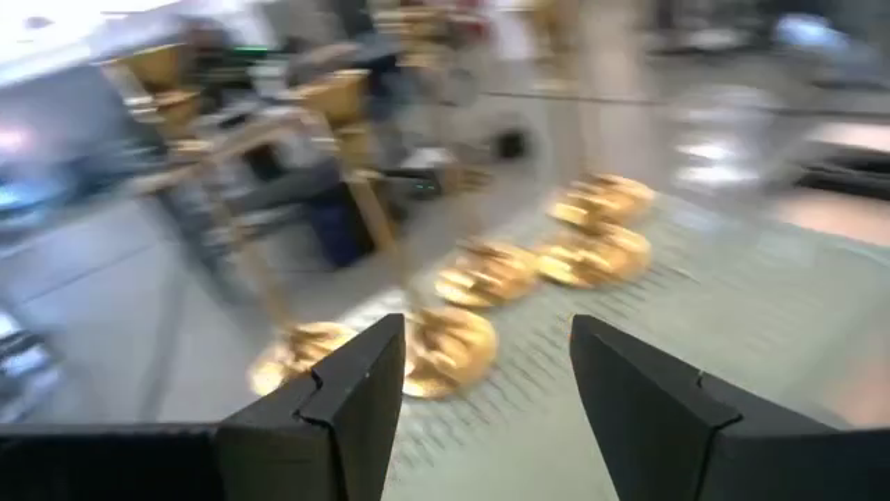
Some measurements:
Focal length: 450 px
range to the gold bases at (486, 272) from gripper tips	198 mm.
